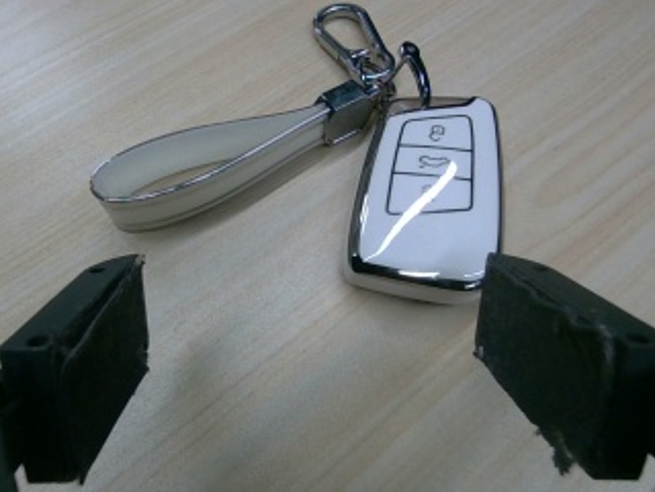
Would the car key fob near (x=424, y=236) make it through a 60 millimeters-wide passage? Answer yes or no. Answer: yes
